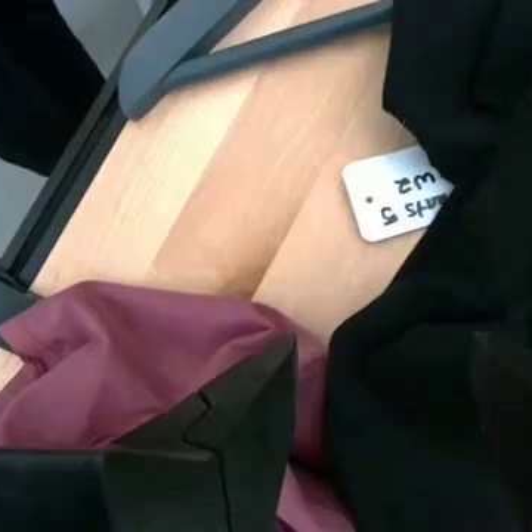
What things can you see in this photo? There is a maroon cloth, black fabric, a white tag with handwriting, a dark gray bar-like object that may be a hanger, and a light wooden surface.
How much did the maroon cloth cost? I can't tell what the maroon cloth cost from a photo.
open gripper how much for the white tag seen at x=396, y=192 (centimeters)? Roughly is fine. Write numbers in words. Four centimetres.
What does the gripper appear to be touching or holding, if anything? Possibly the maroon cloth
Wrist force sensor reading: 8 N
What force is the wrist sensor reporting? The wrist force sensor is reporting 8 N.
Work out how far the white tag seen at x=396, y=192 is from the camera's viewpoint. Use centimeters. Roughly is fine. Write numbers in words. Twenty centimetres.
